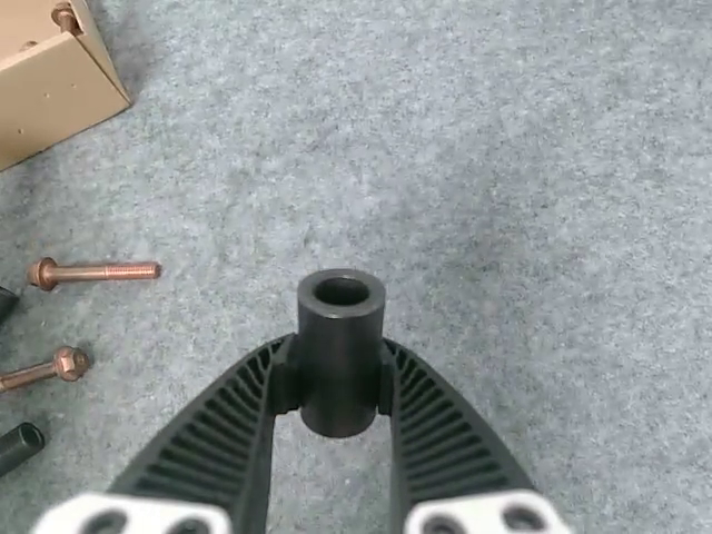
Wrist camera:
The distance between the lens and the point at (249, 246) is 31 cm.
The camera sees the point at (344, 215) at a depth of 32 cm.
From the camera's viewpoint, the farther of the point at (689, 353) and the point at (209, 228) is the point at (209, 228).
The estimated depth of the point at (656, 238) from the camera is 30 cm.
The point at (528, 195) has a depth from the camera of 31 cm.
